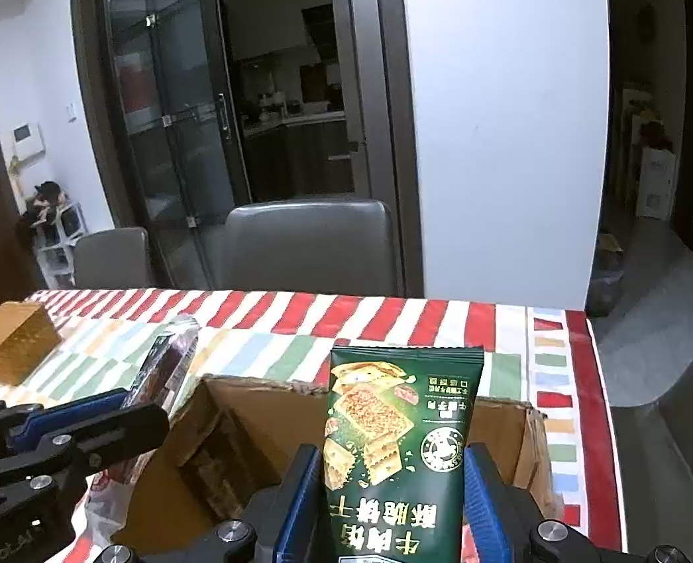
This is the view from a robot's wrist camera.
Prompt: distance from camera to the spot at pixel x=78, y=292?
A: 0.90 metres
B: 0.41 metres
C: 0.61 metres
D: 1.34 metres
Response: A

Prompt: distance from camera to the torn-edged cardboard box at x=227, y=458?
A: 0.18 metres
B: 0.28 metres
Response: B

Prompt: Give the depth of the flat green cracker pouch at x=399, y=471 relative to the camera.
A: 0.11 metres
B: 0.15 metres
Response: A

